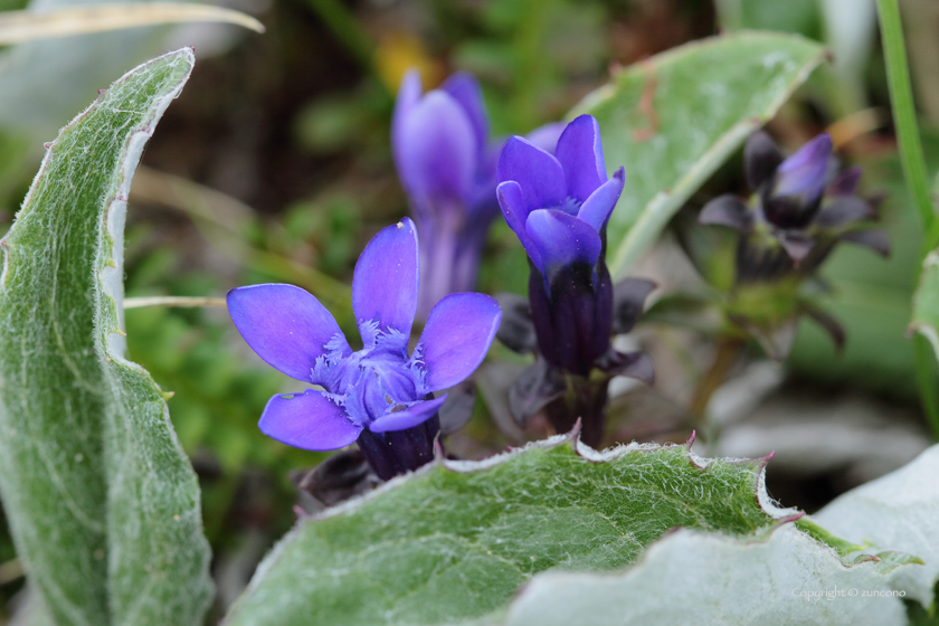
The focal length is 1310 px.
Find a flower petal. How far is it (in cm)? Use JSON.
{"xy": [284, 326], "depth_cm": 9.8}
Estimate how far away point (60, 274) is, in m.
0.106
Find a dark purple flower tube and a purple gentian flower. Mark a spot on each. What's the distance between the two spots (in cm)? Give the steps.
Dark purple flower tube: pixel (568, 278), depth ≈ 10.5 cm
Purple gentian flower: pixel (373, 370), depth ≈ 9.7 cm
Difference across the image ≈ 1.7 cm
Depth difference = 10.5 - 9.7 = 0.8 cm
Straight-line distance = √(difference across the image² + depth difference²) = √(1.7² + 0.8²) = 1.9 cm
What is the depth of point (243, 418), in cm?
14.8
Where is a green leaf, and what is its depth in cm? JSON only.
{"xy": [688, 122], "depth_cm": 13.6}
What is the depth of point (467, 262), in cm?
15.1
